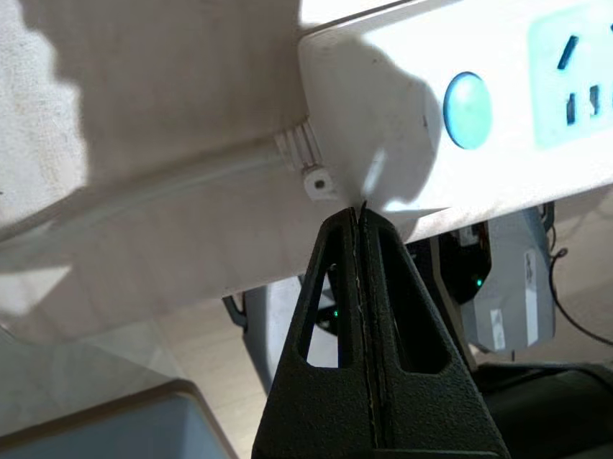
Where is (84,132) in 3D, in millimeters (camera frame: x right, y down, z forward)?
(-63, -28, 134)

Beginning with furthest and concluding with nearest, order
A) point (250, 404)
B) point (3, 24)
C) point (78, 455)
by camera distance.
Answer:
point (250, 404) → point (78, 455) → point (3, 24)

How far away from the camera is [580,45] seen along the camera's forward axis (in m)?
0.12

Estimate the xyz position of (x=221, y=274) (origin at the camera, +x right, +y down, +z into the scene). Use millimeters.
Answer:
(-30, 16, 162)

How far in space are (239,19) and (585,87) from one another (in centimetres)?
9.5

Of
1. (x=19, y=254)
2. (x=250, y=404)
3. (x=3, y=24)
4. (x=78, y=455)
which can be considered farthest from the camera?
(x=250, y=404)

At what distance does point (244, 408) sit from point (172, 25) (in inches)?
46.15

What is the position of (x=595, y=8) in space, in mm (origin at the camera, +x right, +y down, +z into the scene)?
(74, -56, 118)

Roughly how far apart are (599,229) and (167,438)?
3.540ft

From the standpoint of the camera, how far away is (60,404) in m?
1.08

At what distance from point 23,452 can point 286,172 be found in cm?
122.7

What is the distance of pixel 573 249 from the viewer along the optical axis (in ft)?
3.52

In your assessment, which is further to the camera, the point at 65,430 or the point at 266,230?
the point at 65,430

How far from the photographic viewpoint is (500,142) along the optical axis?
0.423ft

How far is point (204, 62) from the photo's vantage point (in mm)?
130

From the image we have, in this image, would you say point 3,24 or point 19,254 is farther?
point 19,254

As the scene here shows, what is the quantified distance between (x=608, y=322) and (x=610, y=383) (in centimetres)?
102.7

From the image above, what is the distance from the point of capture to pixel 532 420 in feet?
1.07

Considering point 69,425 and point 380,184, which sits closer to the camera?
point 380,184

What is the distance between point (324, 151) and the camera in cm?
12.9

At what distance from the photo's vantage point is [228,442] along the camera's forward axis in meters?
1.21

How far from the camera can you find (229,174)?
5.65 inches
